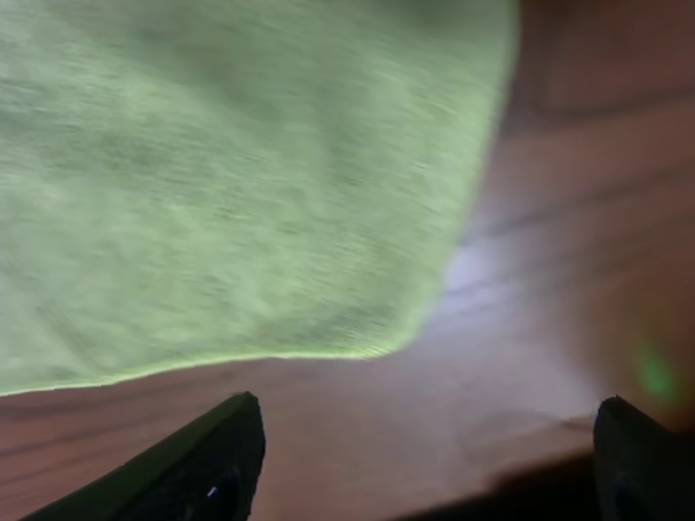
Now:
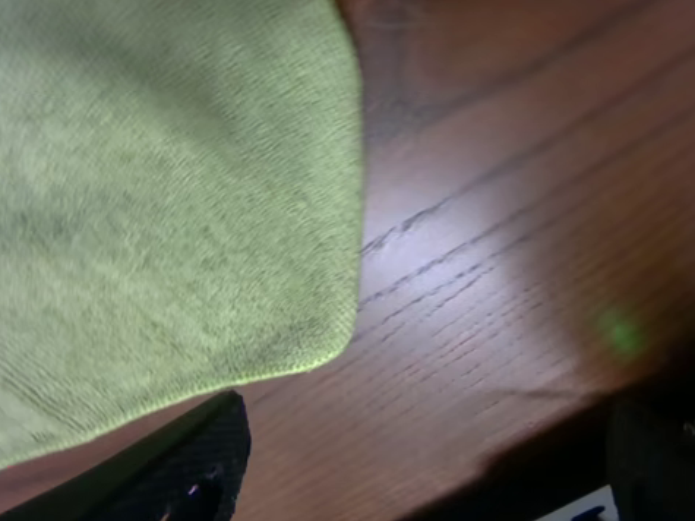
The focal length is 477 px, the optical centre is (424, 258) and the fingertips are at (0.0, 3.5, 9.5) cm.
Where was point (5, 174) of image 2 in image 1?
[104, 90]
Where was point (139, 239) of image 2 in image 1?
[225, 187]
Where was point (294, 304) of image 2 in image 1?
[368, 287]
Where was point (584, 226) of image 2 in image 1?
[666, 271]
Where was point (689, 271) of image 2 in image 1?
out of view
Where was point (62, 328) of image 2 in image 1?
[114, 264]
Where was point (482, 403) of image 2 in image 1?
[513, 421]
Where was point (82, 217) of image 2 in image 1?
[172, 151]
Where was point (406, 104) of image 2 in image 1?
[537, 104]
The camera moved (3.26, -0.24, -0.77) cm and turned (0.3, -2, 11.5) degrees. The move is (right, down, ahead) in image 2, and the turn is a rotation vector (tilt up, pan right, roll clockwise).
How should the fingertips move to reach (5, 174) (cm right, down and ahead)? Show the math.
Same point in image 1: (104, 90)
Lens distortion: small
With the camera's turn undone = (104, 90) rotated by (-0.3, 2, -11.5) degrees = (102, 160)
Shift in x = 102 - 5 = 97 px
Pixels from centre = 102 - 424 = -322 px
Depth = (focal length × move right - pixels from centre × move ahead) / shift = (477 × 3.26 - (-322) × (-0.77)) / 97 = (1555.02 - 247.94) / 97 = 1307.08 / 97 = 13.5 cm
Right of the camera = (x - centre x) × depth / focal length = (5 - 424) × 13.5 / 477 = -11.9 cm
Down from the camera = (y - centre y) × depth / focal length = (174 - 258) × 13.5 / 477 = -2.4 cm
From the fingertips = (right, down, depth) - fingertips = (-11.9, -2.4, 13.5) - (0.0, 3.5, 9.5) = (-11.9, -5.9, 4.0) cm
Between the fingers? no
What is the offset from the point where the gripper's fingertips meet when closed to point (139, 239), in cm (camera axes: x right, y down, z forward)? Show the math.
Same point in image 1: (225, 187)
Lens distortion: small
With the camera's turn undone = (225, 187) rotated by (-0.3, 2, -11.5) degrees = (235, 229)
Shift in x = 235 - 139 = 96 px
Pixels from centre = 235 - 424 = -189 px
Depth = (focal length × move right - pixels from centre × move ahead) / shift = (477 × 3.26 - (-189) × (-0.77)) / 96 = (1555.02 - 145.53) / 96 = 1409.49 / 96 = 14.7 cm
Right of the camera = (x - centre x) × depth / focal length = (139 - 424) × 14.7 / 477 = -8.8 cm
Down from the camera = (y - centre y) × depth / focal length = (239 - 258) × 14.7 / 477 = -0.6 cm
From the fingertips = (right, down, depth) - fingertips = (-8.8, -0.6, 14.7) - (0.0, 3.5, 9.5) = (-8.8, -4.1, 5.2) cm
Between the fingers? no
